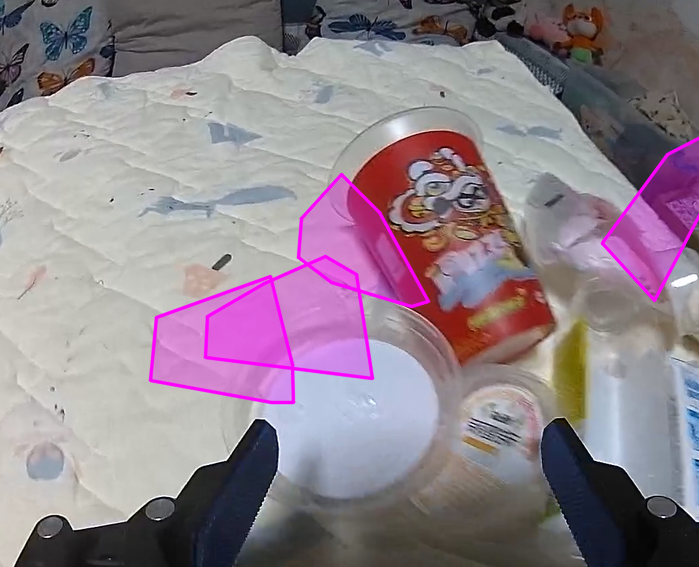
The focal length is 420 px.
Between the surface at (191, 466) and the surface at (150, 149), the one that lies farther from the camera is the surface at (150, 149).
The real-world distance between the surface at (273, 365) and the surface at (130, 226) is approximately 5.6 inches.
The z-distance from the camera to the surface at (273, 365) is 7.5 inches.
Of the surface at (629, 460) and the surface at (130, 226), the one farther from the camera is the surface at (130, 226).
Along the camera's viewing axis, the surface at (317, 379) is 7.4 inches out.
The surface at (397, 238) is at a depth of 7.1 inches.
